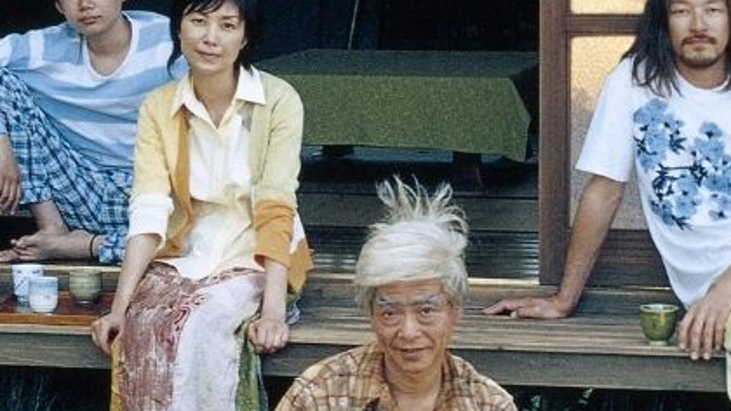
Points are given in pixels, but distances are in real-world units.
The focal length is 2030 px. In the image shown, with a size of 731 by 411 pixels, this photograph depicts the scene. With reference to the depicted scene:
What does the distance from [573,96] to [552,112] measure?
0.07 meters

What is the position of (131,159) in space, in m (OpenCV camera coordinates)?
(-0.68, -0.13, 5.89)

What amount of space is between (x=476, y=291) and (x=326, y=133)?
1884mm

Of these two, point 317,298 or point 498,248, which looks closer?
point 317,298

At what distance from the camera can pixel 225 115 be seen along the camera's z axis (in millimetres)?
4902

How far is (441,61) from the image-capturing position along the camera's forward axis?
25.9 feet

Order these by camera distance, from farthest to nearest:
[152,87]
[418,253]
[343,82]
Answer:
[343,82], [152,87], [418,253]

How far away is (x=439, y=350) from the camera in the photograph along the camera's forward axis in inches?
151

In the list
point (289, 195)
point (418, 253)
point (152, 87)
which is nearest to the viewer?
point (418, 253)

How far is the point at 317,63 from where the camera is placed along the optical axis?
7.71 m

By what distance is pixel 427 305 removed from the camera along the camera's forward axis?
3760 millimetres

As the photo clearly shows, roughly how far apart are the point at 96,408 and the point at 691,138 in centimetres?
171

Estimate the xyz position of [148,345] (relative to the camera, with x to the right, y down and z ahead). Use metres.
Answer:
(-0.50, 0.32, 4.65)

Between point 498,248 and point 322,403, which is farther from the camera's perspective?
point 498,248

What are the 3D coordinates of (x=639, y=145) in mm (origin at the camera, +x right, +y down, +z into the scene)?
(660, -145, 4958)

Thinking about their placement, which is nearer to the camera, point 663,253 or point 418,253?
point 418,253

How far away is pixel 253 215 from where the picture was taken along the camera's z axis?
192 inches

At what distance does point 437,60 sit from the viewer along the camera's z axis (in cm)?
801

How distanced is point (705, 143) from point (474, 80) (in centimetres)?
233

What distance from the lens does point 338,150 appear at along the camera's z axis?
27.6 feet

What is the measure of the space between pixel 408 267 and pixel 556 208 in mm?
1770

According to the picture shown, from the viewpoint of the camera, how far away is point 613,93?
496cm

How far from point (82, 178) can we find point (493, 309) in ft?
4.44
